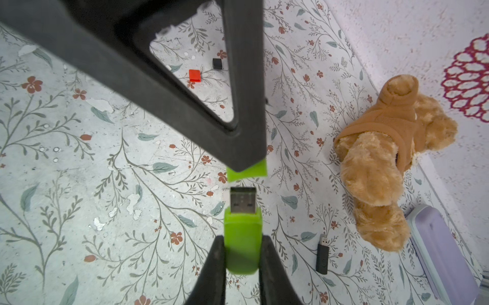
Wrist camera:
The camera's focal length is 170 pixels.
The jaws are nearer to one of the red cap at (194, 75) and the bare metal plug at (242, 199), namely the bare metal plug.
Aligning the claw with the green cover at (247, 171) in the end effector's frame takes 0.1 inches right and 1.9 inches up.
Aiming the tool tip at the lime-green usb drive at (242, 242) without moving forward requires 0.0 inches left and 0.5 inches up.
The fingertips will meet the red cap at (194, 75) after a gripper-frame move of 3.0 inches left, 2.6 inches up and 8.8 inches forward.
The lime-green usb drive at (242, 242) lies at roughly 3.3 inches from the camera.
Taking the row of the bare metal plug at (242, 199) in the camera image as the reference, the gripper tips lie below it.
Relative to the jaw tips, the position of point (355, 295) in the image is lower.
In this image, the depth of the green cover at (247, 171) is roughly 2.8 inches.
